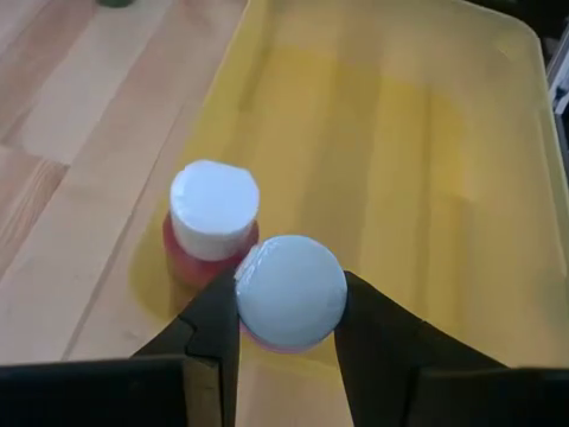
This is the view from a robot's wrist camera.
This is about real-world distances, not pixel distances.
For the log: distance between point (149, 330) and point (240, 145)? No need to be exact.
13 centimetres.
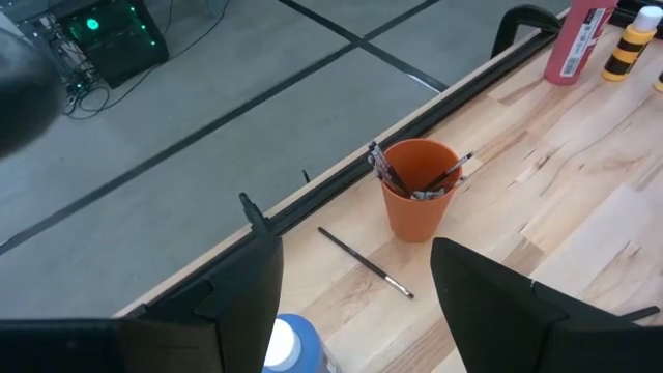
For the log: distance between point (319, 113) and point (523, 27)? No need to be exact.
133 centimetres.
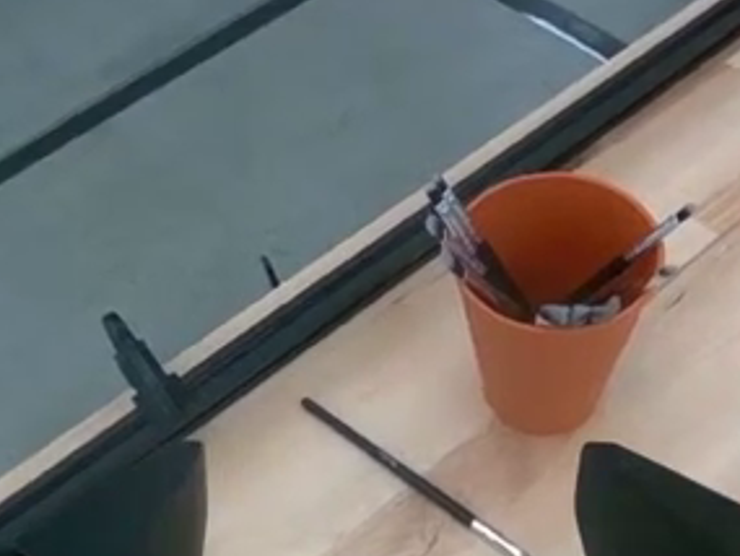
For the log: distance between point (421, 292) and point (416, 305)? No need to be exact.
1 centimetre.
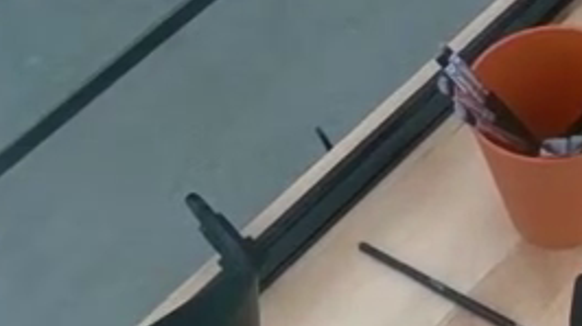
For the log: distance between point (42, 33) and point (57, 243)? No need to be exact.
81 centimetres.
